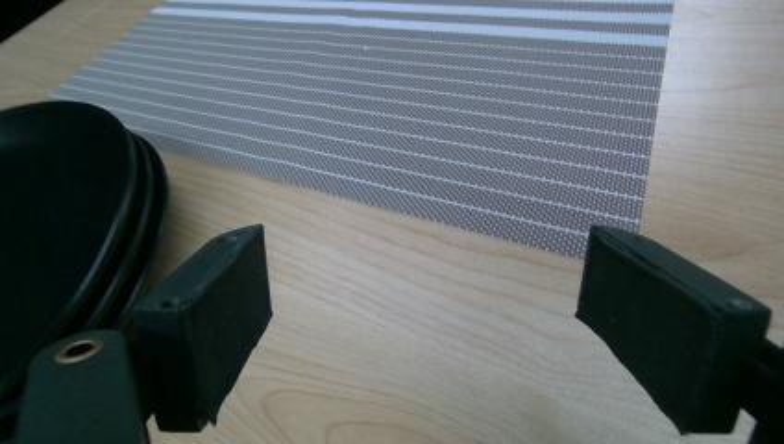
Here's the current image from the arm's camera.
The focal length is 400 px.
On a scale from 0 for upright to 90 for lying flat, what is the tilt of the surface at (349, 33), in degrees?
90
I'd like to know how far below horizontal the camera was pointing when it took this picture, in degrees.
54
